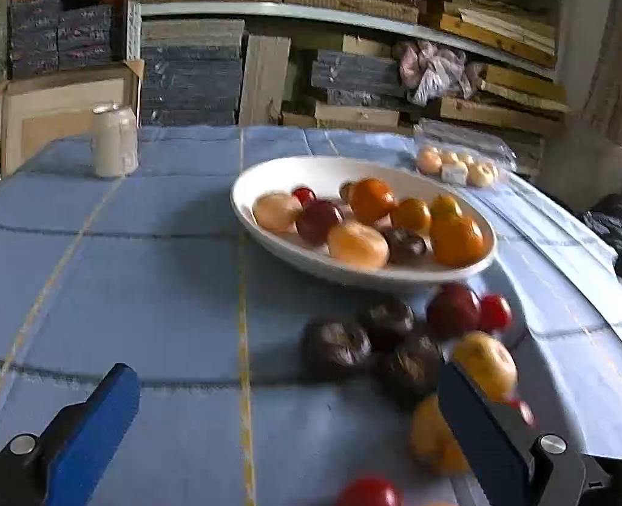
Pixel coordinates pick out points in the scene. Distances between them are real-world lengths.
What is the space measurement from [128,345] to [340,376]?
0.442 ft

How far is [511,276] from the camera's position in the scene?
1.111 feet

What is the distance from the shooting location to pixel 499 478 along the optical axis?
6.7cm

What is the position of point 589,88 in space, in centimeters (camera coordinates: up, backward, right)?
(77.7, -127.1, 132.7)

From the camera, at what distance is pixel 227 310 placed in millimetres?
258

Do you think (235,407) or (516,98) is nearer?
(235,407)

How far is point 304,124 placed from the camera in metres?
1.443

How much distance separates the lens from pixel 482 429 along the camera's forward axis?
0.079 m

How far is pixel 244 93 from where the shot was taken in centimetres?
136.7

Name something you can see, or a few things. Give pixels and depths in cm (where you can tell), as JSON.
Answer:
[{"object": "white can", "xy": [113, 140], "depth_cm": 41.1}, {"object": "white bowl", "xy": [254, 224]}]

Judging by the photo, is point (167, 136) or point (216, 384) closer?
point (216, 384)

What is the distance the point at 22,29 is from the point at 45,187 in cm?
138.7

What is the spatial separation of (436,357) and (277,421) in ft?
0.334

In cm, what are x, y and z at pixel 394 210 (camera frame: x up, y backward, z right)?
(4.2, -36.0, 8.2)

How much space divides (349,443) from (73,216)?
0.345 metres

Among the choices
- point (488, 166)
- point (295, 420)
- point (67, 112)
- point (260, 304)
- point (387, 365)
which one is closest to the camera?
point (295, 420)

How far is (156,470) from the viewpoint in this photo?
0.149 meters

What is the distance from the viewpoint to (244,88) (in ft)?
4.447
